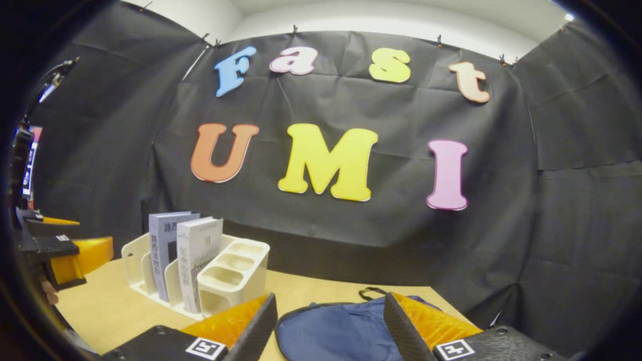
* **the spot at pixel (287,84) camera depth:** 96 cm.
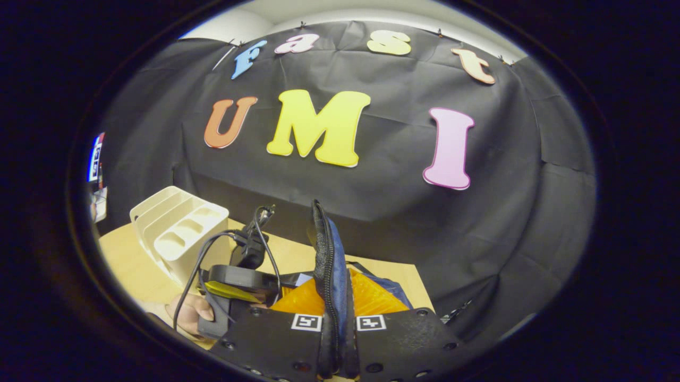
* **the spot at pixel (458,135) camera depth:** 40 cm.
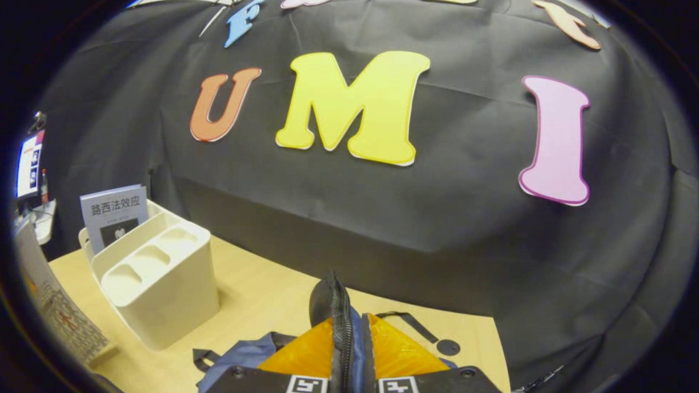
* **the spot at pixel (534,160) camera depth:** 34 cm.
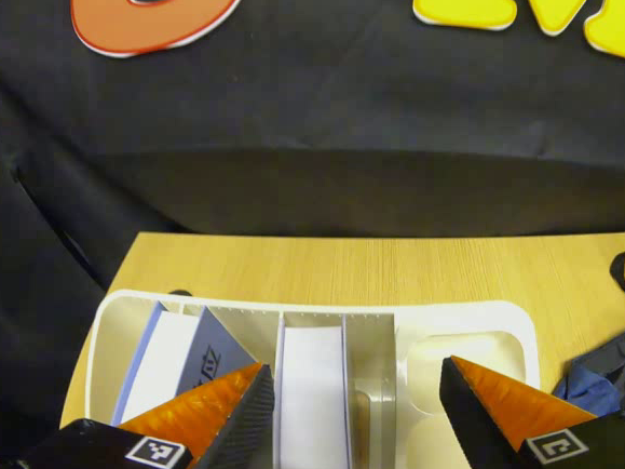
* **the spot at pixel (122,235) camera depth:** 59 cm.
